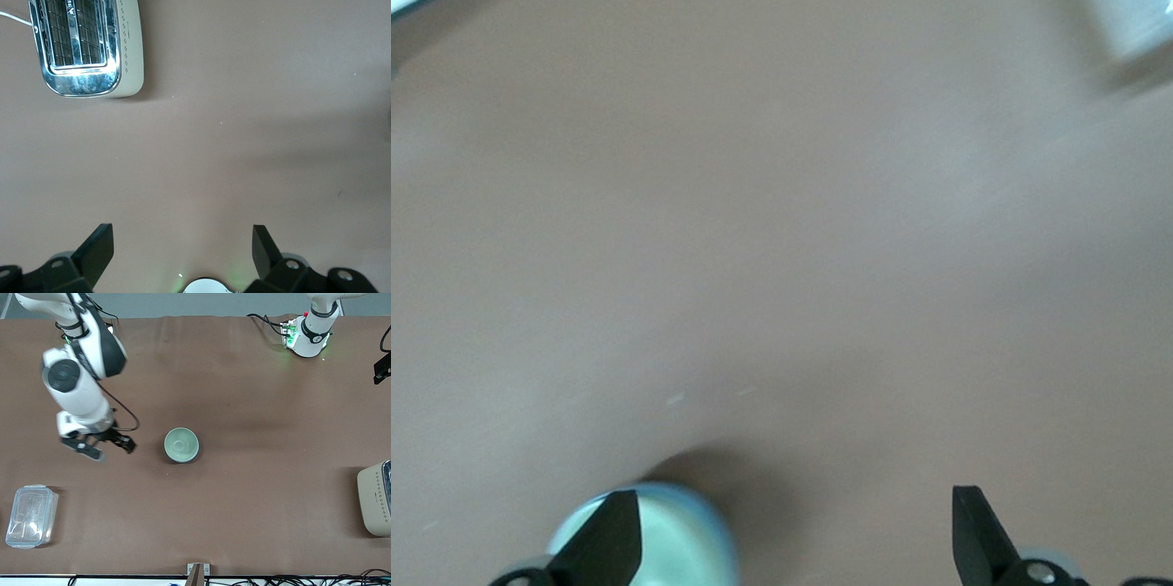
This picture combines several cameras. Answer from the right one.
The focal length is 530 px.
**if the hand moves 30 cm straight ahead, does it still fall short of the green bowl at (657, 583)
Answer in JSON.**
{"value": false}

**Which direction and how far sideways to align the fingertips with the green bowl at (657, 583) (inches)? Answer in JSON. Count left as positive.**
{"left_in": 4.2}

